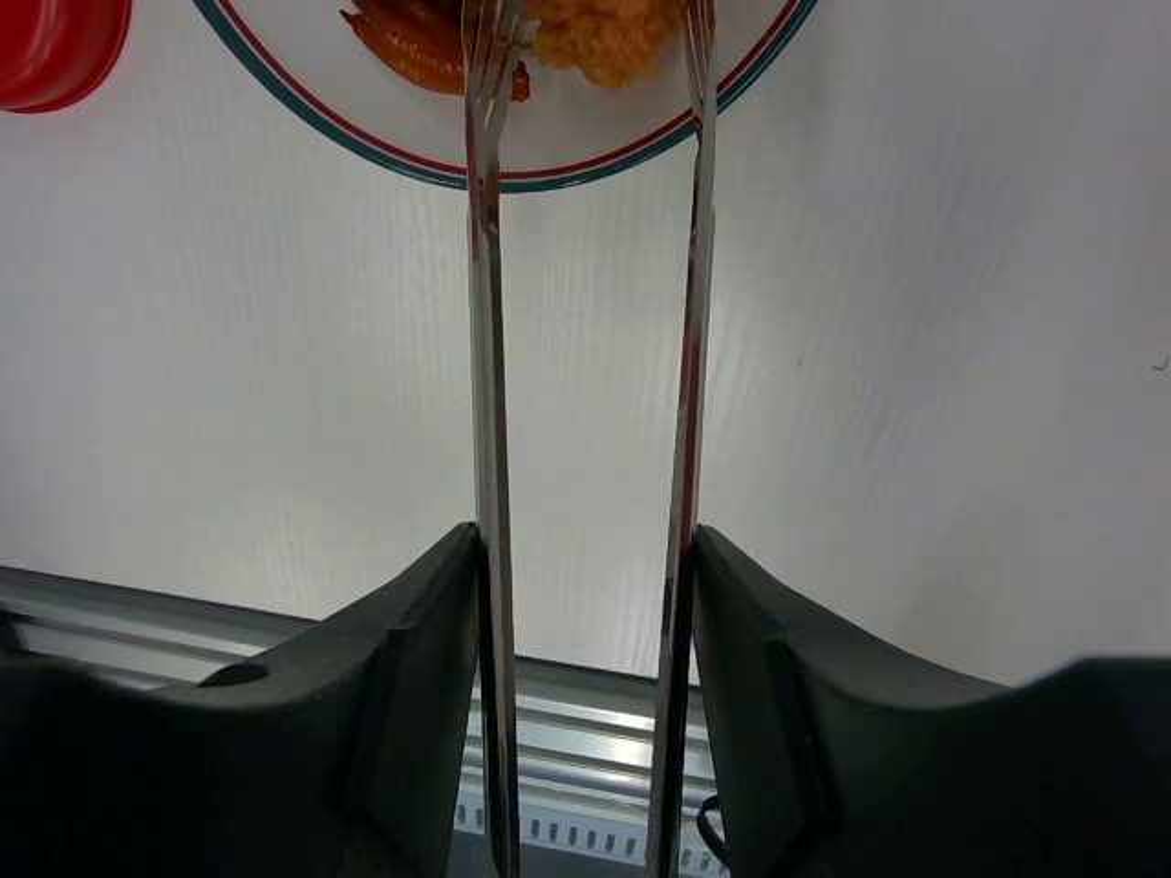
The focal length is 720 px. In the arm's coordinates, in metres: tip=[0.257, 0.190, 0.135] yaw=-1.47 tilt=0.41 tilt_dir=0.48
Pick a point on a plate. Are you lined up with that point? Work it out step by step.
Plate: pixel (575, 132)
Going straight down, the gripper lands at: (643, 339)
Offset right in the image ≈ -0.021 m
Offset up in the image ≈ 0.070 m
Image right, in the arm's axes = (cos(yaw), sin(yaw)) = (cos(-1.47), sin(-1.47)) = (0.101, -0.995)
Image up, in the arm's axes = (-sin(yaw), cos(yaw)) = (0.995, 0.101)
Move = offset right × image right + offset up × image up = -0.021 × (0.101, -0.995) + 0.070 × (0.995, 0.101) = (0.068, 0.028) m
New position = tip + move = (0.257, 0.190) + (0.068, 0.028) = (0.325, 0.218) m
Distance to move = √(0.068² + 0.028²) = 0.074 m
Lined up (within 0.02 m)? 0.074 ≥ 0.02, so no
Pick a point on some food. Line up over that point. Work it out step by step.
Food: pixel (604, 37)
Going straight down, the gripper lands at: (643, 339)
Offset right in the image ≈ -0.009 m
Offset up in the image ≈ 0.094 m
Image right, in the arm's axes = (cos(yaw), sin(yaw)) = (cos(-1.47), sin(-1.47)) = (0.101, -0.995)
Image up, in the arm's axes = (-sin(yaw), cos(yaw)) = (0.995, 0.101)
Move = offset right × image right + offset up × image up = -0.009 × (0.101, -0.995) + 0.094 × (0.995, 0.101) = (0.093, 0.018) m
New position = tip + move = (0.257, 0.190) + (0.093, 0.018) = (0.350, 0.208) m
Distance to move = √(0.093² + 0.018²) = 0.095 m
Lined up before the move (within 0.02 m)? 0.095 ≥ 0.02, so no
